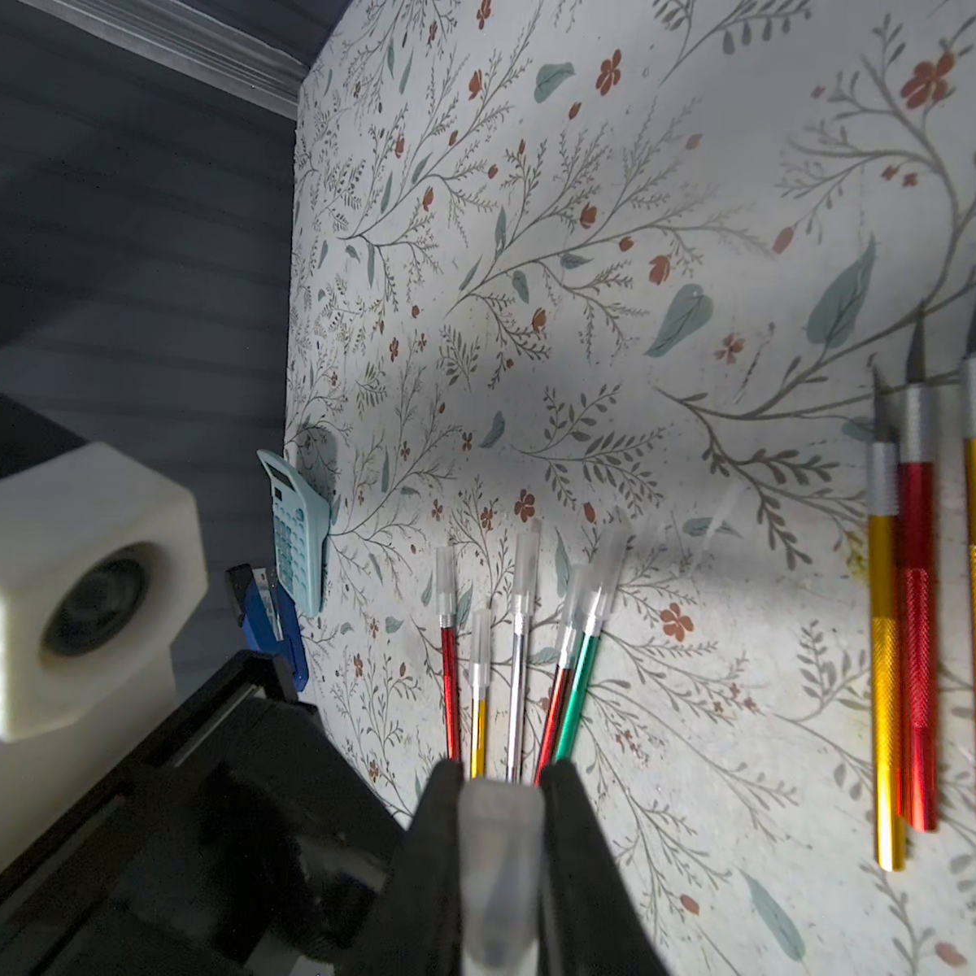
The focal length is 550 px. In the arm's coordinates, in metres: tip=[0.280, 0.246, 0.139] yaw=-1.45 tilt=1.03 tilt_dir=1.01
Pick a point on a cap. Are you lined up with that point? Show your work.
Cap: at (528, 543)
Going straight down, the gripper lands at: (835, 682)
Gap right in the image ≈ -0.150 m
Gap up in the image ≈ 0.039 m
Image right, in the arm's axes = (cos(yaw), sin(yaw)) = (cos(-1.45), sin(-1.45)) = (0.121, -0.993)
Image up, in the arm's axes = (-sin(yaw), cos(yaw)) = (0.993, 0.121)
Move = gap right × image right + gap up × image up = -0.150 × (0.121, -0.993) + 0.039 × (0.993, 0.121) = (0.021, 0.154) m
Target = tip + move = (0.280, 0.246) + (0.021, 0.154) = (0.301, 0.400) m
Length of the move = √(0.021² + 0.154²) = 0.155 m
Lined up (within 0.02 m)? 0.155 ≥ 0.02, so no
